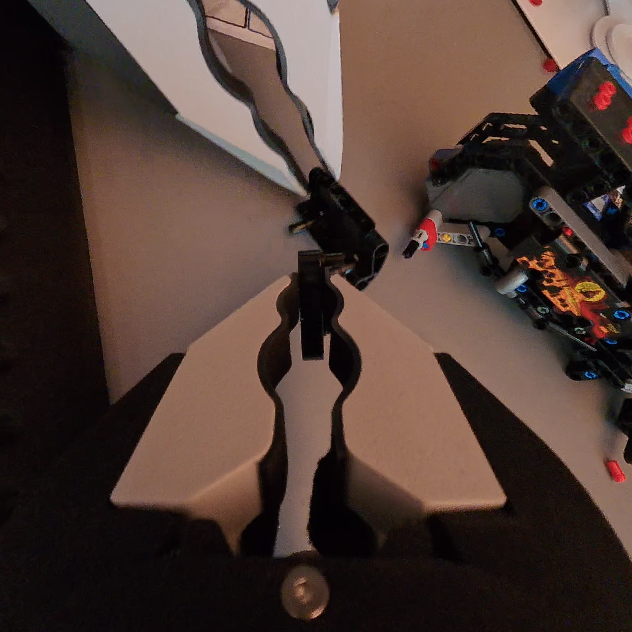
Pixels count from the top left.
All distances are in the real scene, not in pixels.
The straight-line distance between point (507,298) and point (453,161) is 9cm.
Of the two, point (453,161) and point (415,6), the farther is point (415,6).
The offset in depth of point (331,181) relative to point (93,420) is 4cm.
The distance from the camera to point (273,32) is 13cm.
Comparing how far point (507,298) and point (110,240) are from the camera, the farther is point (507,298).
